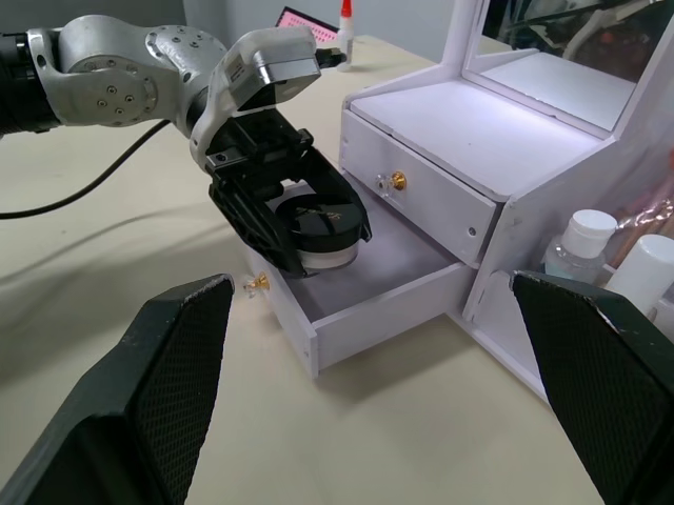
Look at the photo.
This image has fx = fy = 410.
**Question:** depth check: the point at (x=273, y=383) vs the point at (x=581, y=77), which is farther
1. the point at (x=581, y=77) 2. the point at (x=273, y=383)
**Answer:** 1. the point at (x=581, y=77)

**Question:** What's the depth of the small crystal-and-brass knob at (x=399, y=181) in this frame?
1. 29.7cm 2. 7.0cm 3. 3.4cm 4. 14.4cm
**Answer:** 1. 29.7cm

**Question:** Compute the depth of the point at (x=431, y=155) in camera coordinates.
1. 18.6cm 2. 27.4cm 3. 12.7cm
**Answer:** 2. 27.4cm

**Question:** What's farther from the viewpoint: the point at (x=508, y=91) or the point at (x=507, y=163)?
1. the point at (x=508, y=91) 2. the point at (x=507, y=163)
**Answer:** 1. the point at (x=508, y=91)

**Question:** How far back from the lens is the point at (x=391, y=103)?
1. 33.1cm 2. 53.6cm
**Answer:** 1. 33.1cm

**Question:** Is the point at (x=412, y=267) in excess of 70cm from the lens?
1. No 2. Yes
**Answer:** 1. No

